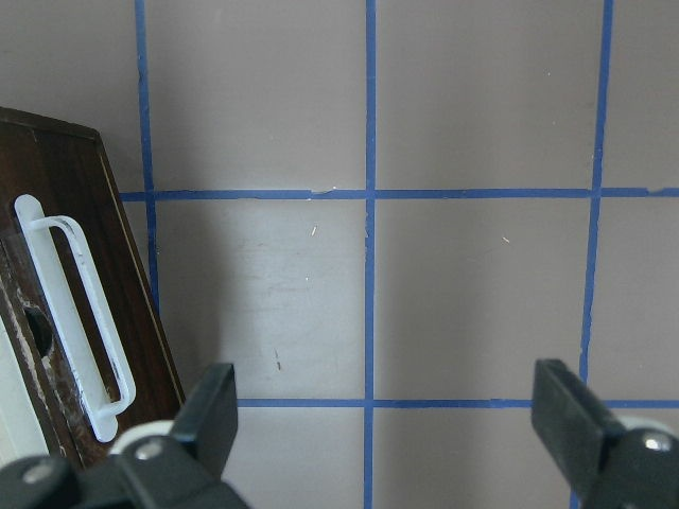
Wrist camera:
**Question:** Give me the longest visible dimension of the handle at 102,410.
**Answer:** It's 0.164 m long.

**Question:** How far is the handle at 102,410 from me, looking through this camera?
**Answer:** Somewhere near 0.391 m.

